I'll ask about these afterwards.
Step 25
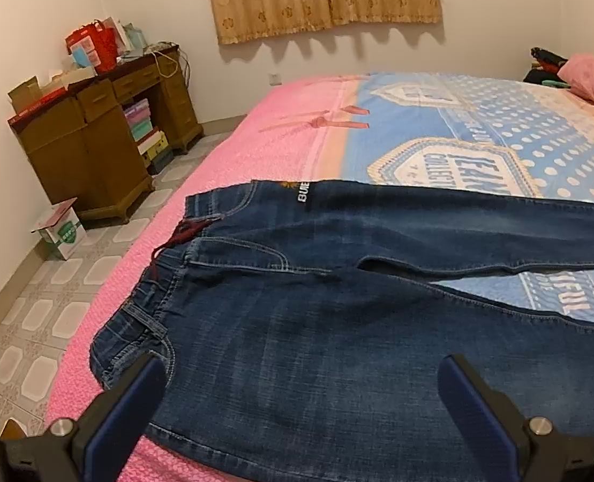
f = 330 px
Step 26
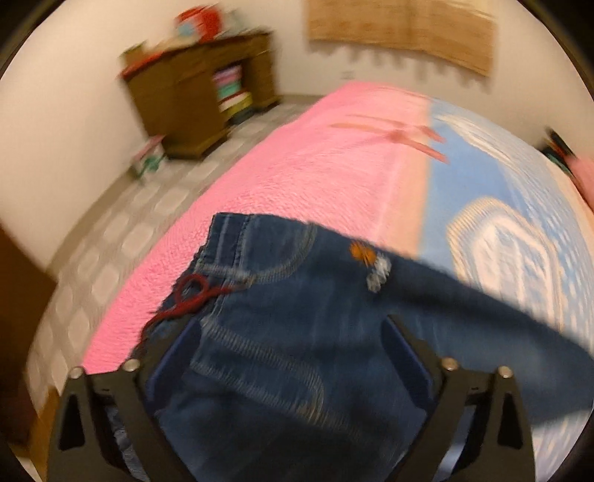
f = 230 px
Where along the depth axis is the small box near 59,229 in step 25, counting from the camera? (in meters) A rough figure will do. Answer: It's roughly 1.4 metres from the lens.
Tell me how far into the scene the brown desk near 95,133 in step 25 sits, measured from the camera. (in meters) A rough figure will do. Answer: That's 1.4 metres.
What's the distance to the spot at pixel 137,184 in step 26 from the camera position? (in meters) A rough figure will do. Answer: 1.3 metres or so.
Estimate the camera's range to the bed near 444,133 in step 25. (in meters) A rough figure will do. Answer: About 0.7 metres from the camera.
